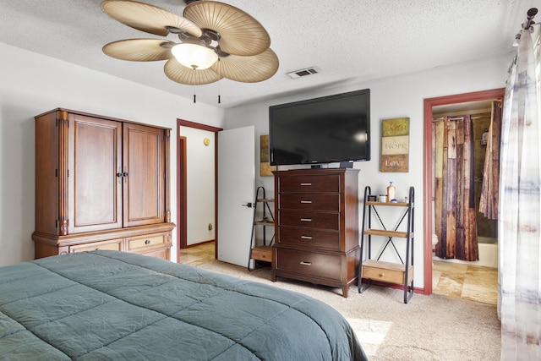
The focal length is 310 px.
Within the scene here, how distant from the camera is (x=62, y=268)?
1.60 metres

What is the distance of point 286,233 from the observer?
361cm

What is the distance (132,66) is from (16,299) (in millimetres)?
2607

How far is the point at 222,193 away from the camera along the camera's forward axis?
15.5ft

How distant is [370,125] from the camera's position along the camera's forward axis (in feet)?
11.5

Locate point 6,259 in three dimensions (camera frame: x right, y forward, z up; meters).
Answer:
(-2.30, 2.66, -0.68)

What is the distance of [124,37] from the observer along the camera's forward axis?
2.54 m

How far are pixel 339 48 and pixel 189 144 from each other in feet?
12.3

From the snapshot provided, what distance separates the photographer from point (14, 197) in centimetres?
271

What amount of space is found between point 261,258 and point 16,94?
10.3 ft

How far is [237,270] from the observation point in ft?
14.1

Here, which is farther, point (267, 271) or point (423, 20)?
point (267, 271)

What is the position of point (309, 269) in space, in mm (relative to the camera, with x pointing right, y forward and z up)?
(440, 3424, -994)

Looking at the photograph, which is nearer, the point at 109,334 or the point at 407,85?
the point at 109,334

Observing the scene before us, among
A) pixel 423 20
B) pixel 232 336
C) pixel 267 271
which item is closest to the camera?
pixel 232 336

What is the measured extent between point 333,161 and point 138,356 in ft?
9.66

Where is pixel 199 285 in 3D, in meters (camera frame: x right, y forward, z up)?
(-0.31, 1.33, -0.46)

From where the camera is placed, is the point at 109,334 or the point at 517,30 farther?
the point at 517,30

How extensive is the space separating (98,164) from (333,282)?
2593 mm

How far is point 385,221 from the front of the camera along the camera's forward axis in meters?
3.48

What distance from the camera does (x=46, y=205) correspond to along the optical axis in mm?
2652

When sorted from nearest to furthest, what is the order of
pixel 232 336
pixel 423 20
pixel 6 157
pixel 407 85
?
1. pixel 232 336
2. pixel 423 20
3. pixel 6 157
4. pixel 407 85

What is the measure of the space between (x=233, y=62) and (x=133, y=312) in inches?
66.9
